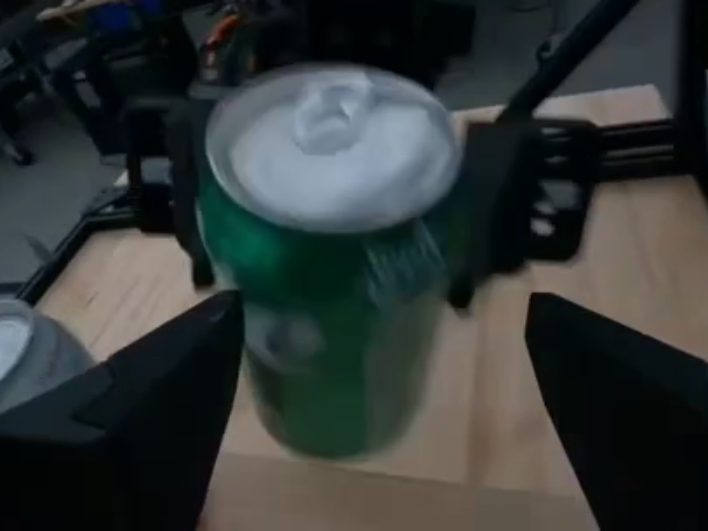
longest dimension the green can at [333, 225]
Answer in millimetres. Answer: 109
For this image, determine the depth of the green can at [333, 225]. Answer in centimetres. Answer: 11.4
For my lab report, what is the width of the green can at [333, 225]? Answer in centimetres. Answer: 5.6
